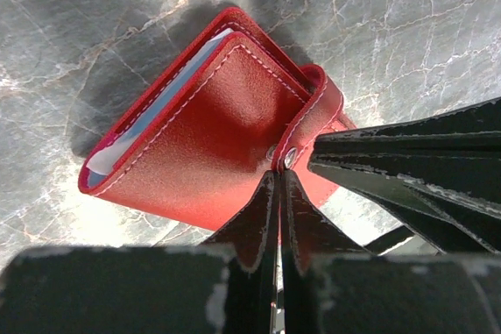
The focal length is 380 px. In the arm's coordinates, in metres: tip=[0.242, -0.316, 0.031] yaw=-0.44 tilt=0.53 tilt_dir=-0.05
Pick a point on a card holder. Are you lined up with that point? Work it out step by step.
Card holder: pixel (247, 105)
Going straight down, the gripper lands at: (254, 142)
Error right in the image: about -0.009 m
Error up in the image: about 0.034 m
Image right, in the arm's axes = (cos(yaw), sin(yaw)) = (cos(-0.44), sin(-0.44)) = (0.905, -0.426)
Image up, in the arm's axes = (-sin(yaw), cos(yaw)) = (0.426, 0.905)
Move = error right * image right + error up * image up = -0.009 * (0.905, -0.426) + 0.034 * (0.426, 0.905) = (0.006, 0.035) m
New position = tip + move = (0.242, -0.316) + (0.006, 0.035) = (0.248, -0.281) m
Distance to move = sqrt(0.006^2 + 0.035^2) = 0.036 m
Lined up (within 0.02 m)? 0.036 >= 0.02, so no
